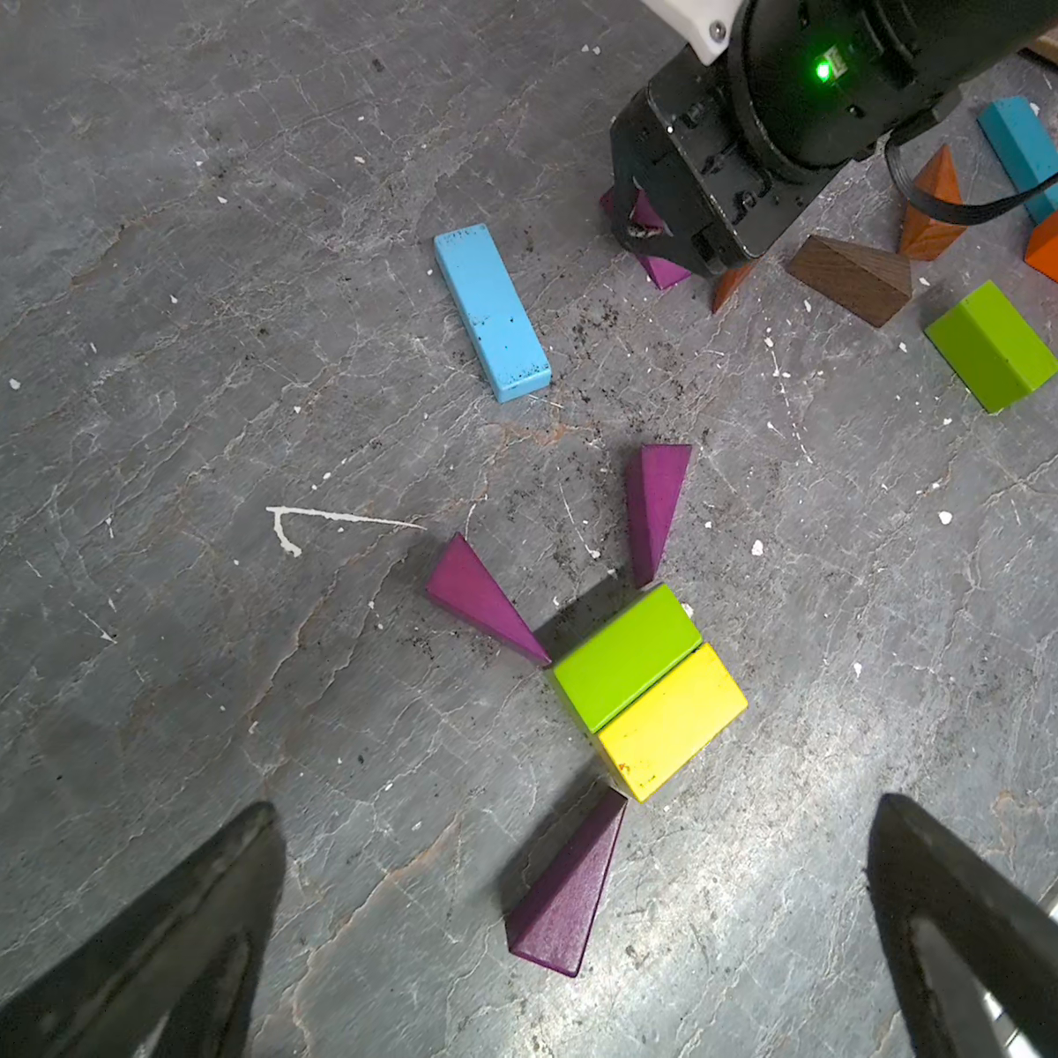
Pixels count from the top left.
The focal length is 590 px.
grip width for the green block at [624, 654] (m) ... 0.031
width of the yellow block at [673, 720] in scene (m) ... 0.030
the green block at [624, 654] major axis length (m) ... 0.060
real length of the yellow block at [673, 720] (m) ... 0.060
